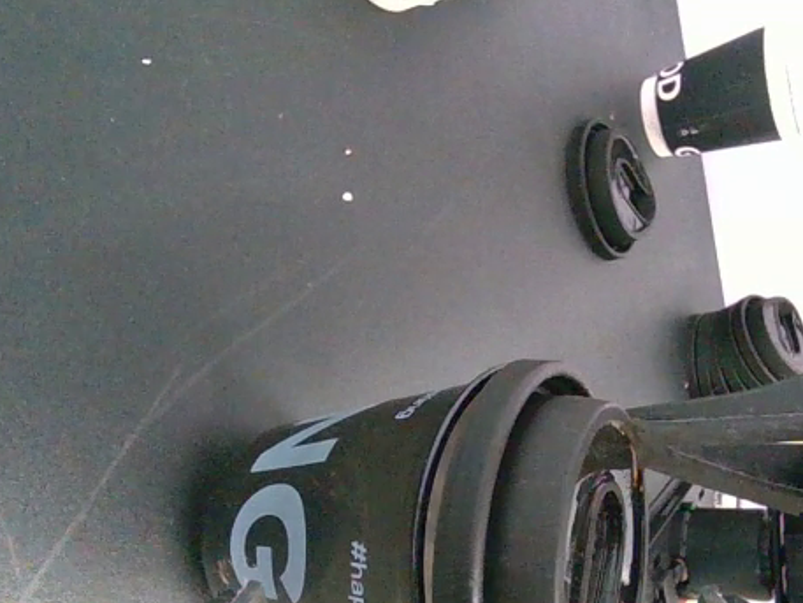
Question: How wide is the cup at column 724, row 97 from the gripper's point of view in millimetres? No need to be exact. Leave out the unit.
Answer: 71

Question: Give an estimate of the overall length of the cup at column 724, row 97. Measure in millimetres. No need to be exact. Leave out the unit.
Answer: 108

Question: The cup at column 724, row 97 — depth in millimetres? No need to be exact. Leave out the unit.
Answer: 490

